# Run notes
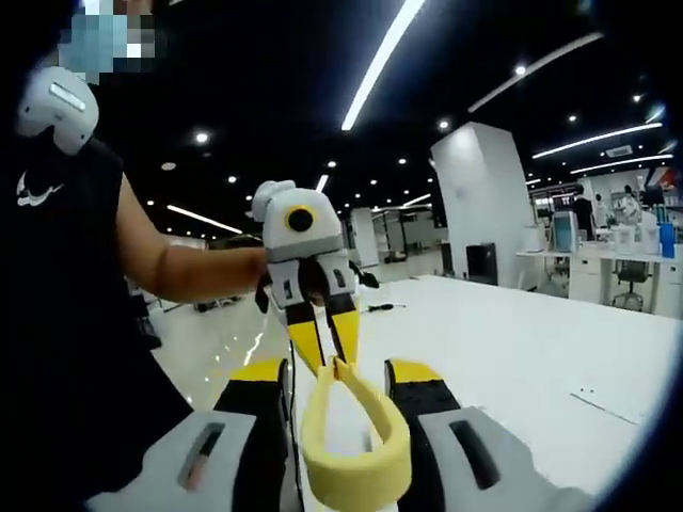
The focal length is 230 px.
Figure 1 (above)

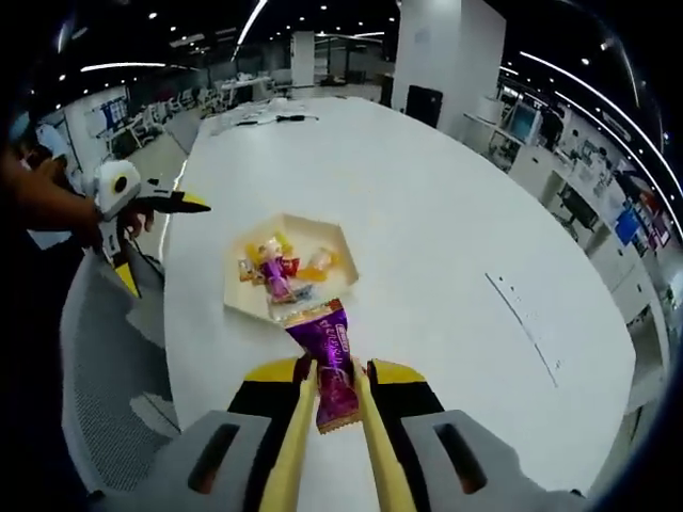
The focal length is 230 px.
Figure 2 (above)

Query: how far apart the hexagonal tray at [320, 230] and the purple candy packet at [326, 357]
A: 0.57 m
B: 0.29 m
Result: B: 0.29 m
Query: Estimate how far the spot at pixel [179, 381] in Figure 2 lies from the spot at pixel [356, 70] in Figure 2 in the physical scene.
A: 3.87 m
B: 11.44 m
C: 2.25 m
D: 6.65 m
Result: D: 6.65 m
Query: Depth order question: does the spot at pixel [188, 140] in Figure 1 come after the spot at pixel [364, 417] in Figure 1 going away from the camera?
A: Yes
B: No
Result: A: Yes
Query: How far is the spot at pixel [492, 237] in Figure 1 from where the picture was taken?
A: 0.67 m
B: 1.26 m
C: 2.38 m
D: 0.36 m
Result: C: 2.38 m
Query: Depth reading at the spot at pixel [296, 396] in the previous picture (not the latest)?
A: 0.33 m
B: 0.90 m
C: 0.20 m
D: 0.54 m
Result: D: 0.54 m
